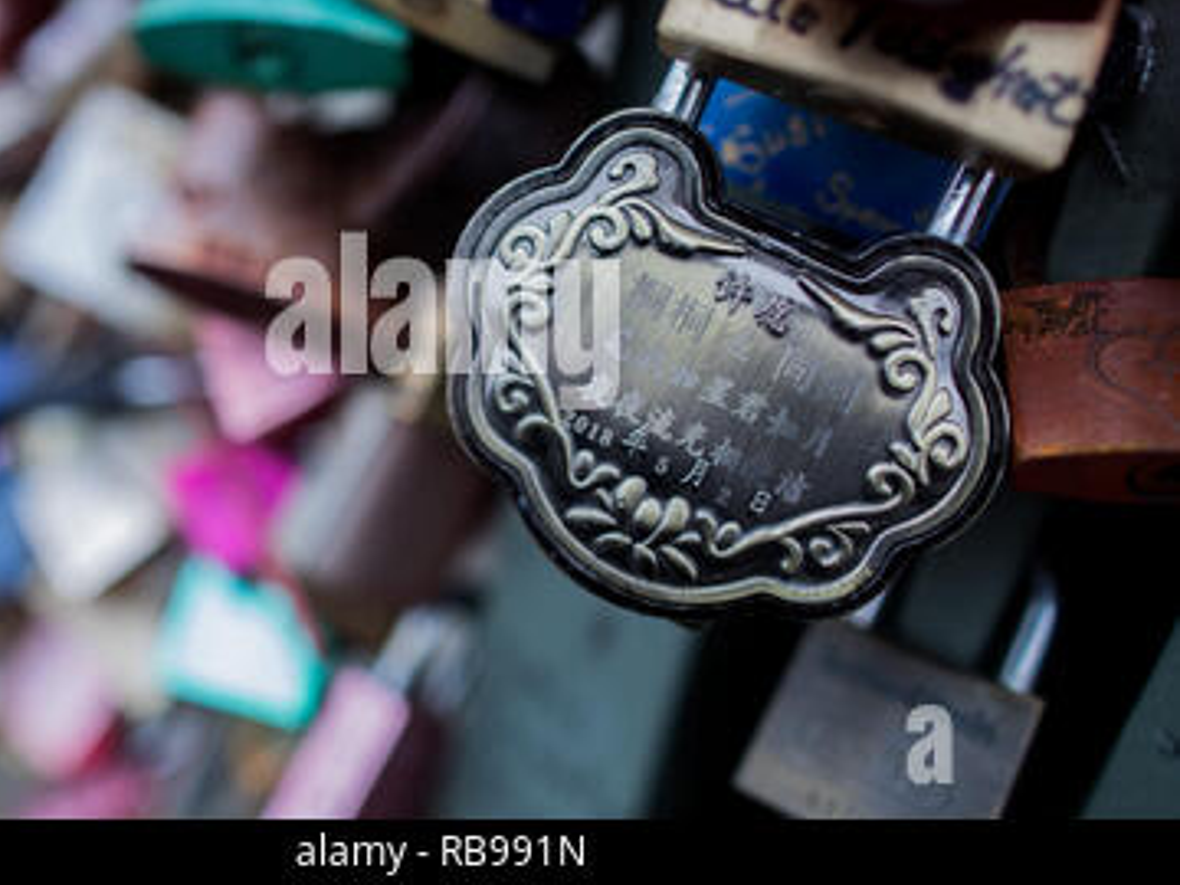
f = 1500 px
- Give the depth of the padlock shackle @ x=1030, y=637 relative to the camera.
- 19.7 centimeters
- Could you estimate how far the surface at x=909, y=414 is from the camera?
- 16.1 centimeters
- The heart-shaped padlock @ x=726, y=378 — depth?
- 16.2 centimeters
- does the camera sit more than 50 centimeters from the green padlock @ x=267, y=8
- No
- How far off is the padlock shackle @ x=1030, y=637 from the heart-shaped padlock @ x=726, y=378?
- 6.8 centimeters
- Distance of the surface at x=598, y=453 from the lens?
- 16.3 centimeters
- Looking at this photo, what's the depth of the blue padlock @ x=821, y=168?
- 18.0 centimeters
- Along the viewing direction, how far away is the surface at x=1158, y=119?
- 17.9 centimeters
